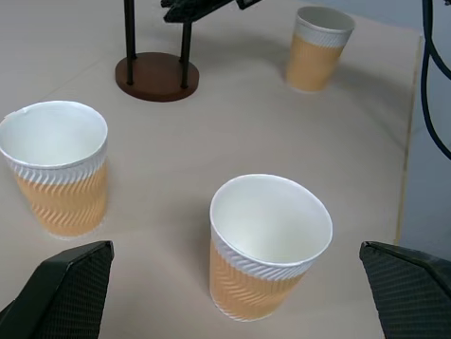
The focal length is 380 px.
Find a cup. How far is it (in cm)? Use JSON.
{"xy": [271, 228], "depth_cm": 25.4}
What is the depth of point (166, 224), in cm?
31.9
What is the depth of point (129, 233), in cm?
31.1
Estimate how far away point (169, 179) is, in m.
0.35
